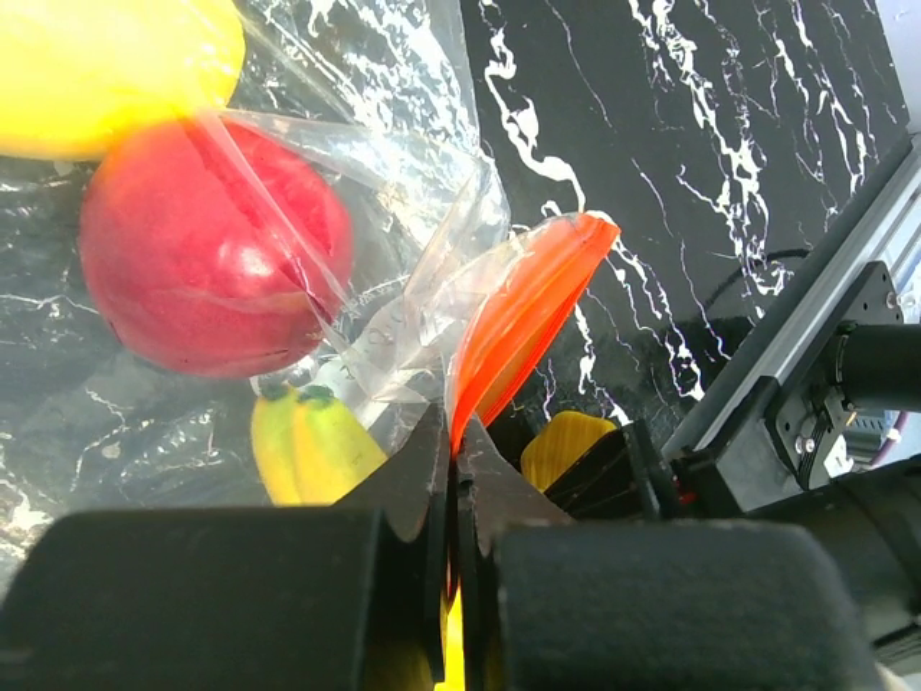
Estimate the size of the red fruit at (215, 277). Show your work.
Real span ~ 7.5 cm
Edge pixels: (215, 123), (215, 376)
Span in the image = 376 - 123 = 253 px
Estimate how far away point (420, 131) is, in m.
0.250
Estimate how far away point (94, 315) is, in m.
0.189
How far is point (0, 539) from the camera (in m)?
0.177
